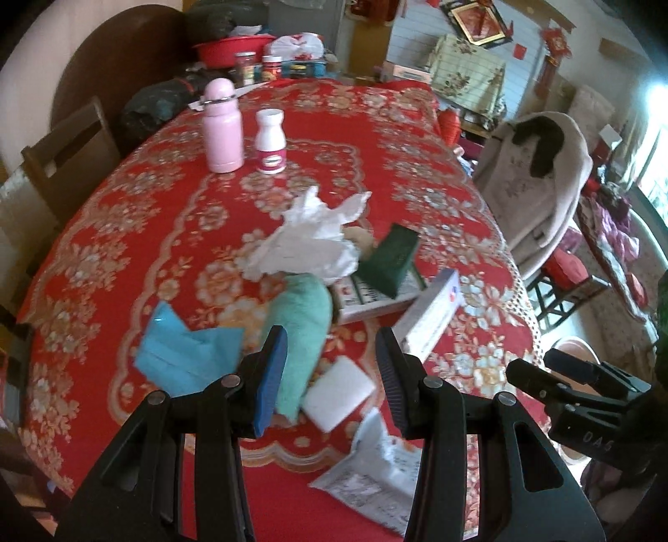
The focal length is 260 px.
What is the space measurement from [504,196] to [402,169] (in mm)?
662

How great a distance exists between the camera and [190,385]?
0.185m

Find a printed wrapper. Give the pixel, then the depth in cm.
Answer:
[372, 471], 14.3 cm

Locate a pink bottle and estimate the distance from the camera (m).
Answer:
[223, 125], 0.335 m

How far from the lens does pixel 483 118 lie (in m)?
2.208

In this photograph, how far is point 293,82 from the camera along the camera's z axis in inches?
28.29

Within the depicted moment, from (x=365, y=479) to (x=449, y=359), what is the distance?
157 millimetres

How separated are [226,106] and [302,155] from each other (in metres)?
0.186

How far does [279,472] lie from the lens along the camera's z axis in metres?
0.165

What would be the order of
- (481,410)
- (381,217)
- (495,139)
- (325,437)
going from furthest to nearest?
(495,139) → (381,217) → (325,437) → (481,410)

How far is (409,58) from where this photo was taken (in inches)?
73.36

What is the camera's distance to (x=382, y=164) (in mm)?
479

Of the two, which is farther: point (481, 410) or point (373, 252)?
point (373, 252)

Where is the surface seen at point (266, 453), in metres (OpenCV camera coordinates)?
(-0.054, 0.153, 0.174)

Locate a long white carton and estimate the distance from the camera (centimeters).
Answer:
(434,317), 23.8 centimeters

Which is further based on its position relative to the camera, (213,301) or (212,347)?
(213,301)

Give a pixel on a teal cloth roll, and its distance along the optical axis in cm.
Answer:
[303, 329], 19.9 cm

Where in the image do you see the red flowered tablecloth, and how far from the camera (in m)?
(125, 234), 0.298 m

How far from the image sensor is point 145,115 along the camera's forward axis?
0.591 meters

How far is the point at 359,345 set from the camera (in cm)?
24.7

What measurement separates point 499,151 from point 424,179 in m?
0.755

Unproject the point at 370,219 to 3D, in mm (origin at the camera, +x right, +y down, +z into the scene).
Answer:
(58, -78, 366)

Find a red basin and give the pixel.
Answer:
(234,46)
